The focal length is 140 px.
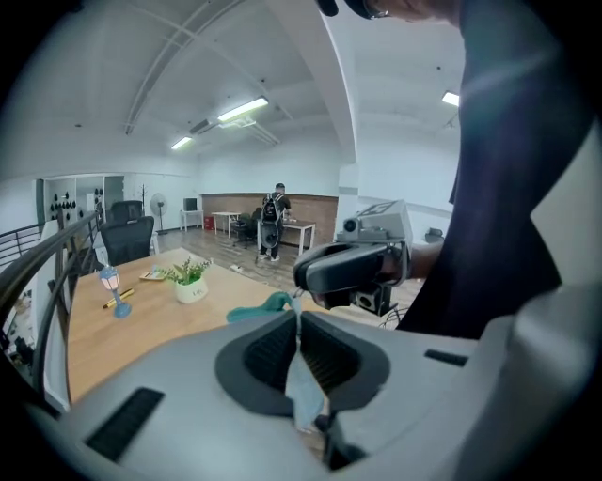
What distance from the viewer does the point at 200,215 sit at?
4.799 m

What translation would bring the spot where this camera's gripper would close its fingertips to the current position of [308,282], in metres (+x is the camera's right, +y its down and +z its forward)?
(-0.001, -0.020, 0.000)

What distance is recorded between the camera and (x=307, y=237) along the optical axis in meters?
3.679

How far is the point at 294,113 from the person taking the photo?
253.4 cm

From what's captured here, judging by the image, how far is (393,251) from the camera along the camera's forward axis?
0.137m

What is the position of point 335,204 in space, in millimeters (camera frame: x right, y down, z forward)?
(850, -878, 3294)

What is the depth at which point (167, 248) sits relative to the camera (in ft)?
8.888

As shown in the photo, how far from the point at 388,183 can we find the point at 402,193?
1.243 feet

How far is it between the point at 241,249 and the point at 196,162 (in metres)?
3.977

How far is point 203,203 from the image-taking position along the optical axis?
4663 millimetres

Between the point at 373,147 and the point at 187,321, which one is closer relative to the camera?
the point at 187,321

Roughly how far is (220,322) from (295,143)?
12.976 ft

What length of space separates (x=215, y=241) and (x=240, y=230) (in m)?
0.744

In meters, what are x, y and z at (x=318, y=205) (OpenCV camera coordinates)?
(0.455, -0.881, 3.428)

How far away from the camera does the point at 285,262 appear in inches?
111.69

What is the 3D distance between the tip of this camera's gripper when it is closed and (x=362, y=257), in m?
0.061

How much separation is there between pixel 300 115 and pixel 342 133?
1.615m

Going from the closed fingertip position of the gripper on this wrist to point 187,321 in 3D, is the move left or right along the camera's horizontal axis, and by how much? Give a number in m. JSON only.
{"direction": "left", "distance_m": 0.409}

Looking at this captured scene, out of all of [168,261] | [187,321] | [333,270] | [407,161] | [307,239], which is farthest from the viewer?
[307,239]

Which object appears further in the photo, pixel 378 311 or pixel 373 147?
pixel 373 147

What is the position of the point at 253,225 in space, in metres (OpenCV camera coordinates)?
(-1.299, -0.411, 3.823)

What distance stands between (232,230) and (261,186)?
170.5 centimetres

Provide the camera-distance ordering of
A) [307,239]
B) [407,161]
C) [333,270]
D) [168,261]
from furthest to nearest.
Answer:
1. [307,239]
2. [407,161]
3. [168,261]
4. [333,270]

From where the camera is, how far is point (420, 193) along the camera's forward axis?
2398 mm

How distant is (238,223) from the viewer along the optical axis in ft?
12.626

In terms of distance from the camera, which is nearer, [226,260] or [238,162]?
[226,260]

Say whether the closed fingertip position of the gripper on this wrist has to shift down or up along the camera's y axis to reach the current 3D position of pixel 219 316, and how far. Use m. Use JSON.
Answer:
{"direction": "down", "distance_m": 0.228}
